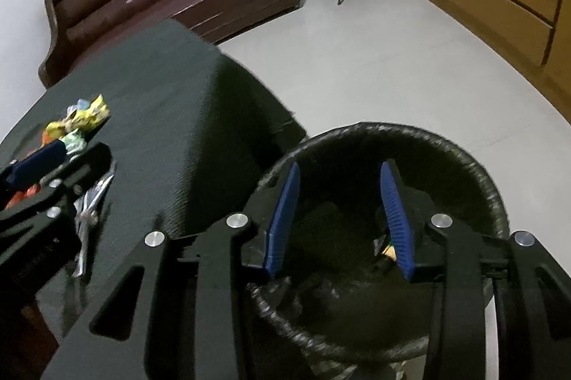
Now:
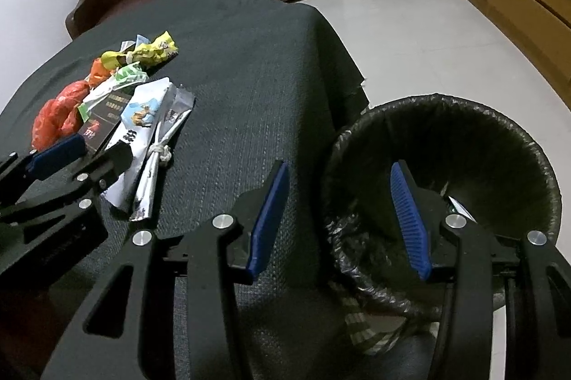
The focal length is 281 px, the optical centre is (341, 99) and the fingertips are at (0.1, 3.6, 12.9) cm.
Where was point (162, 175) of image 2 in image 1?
[93, 237]
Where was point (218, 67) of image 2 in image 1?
[137, 128]
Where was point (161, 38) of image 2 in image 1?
[95, 102]
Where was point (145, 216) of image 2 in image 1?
[80, 273]
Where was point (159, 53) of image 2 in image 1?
[93, 119]
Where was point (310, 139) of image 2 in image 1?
[216, 195]
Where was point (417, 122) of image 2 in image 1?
[345, 153]
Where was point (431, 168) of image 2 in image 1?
[375, 195]
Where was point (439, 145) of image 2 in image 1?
[376, 172]
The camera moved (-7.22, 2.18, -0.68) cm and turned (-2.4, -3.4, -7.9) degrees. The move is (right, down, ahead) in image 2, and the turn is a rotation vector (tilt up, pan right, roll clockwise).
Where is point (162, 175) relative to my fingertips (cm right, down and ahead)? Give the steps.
Same point in image 1: (93, 237)
Lens distortion: too large to triangulate
Depth ≈ 14.5 cm
Right of the camera ≈ -11.2 cm
Down from the camera ≈ 4.8 cm
From the fingertips = (right, down, depth) - fingertips = (-11.2, 4.8, 14.5) - (0.1, 3.6, 12.9) = (-11.3, 1.2, 1.6) cm
Between the fingers? no
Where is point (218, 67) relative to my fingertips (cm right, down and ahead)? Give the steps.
Same point in image 1: (137, 128)
Lens distortion: too large to triangulate
Depth ≈ 22.7 cm
Right of the camera ≈ -10.7 cm
Down from the camera ≈ -2.8 cm
From the fingertips = (right, down, depth) - fingertips = (-10.7, -2.8, 22.7) - (0.1, 3.6, 12.9) = (-10.8, -6.4, 9.8) cm
Between the fingers? no
